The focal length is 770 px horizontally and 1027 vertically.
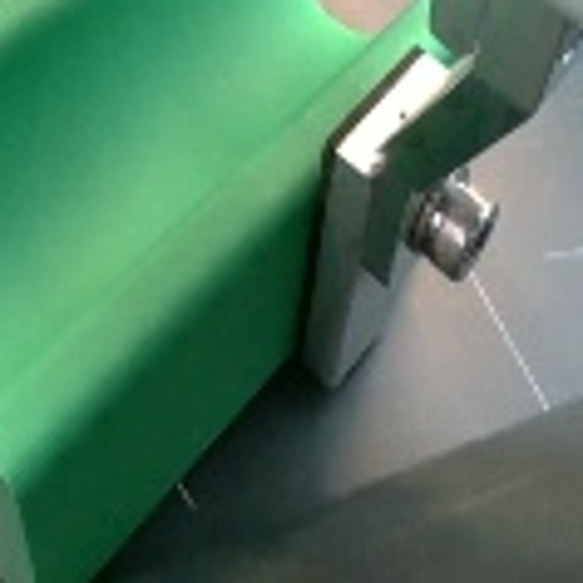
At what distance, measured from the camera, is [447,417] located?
0.142 metres

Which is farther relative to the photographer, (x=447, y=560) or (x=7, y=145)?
(x=7, y=145)

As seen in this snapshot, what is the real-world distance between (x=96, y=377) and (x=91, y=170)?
48mm

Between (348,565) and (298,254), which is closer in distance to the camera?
(348,565)

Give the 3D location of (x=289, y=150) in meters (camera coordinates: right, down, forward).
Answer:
(-0.001, -0.017, 0.125)

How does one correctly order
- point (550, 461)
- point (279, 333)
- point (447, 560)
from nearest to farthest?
point (447, 560), point (550, 461), point (279, 333)

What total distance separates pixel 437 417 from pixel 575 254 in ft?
0.151

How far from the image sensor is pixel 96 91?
145 mm

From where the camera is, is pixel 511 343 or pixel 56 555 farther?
pixel 511 343

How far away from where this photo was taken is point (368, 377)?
143 millimetres

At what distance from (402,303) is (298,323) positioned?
2.2 cm

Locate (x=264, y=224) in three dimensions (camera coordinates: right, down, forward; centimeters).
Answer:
(-0.4, -0.8, 11.9)

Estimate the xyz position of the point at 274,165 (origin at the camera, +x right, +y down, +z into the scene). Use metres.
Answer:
(-0.003, -0.015, 0.124)

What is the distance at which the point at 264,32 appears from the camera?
171mm

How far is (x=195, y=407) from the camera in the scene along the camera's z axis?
0.406 feet

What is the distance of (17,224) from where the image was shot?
0.132m

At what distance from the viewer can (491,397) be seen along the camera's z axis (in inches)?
5.74

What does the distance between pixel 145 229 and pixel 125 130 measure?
0.058 ft

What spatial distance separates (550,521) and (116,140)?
91 mm

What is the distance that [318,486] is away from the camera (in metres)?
0.131

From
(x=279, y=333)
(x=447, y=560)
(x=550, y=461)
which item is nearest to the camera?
(x=447, y=560)

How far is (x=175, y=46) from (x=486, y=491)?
0.090m

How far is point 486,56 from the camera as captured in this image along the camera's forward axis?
0.112 m
